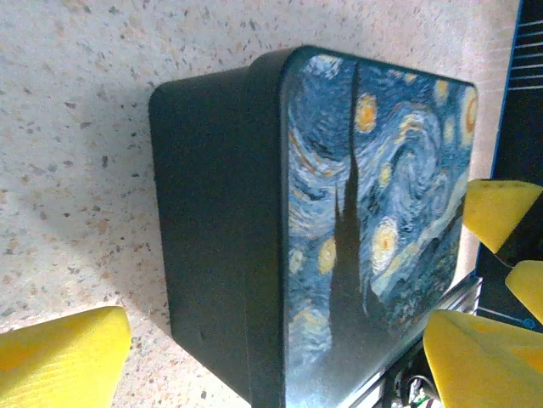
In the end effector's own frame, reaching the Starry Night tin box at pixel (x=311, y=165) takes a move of 9 millimeters to the right, 41 millimeters up and 18 millimeters forward.
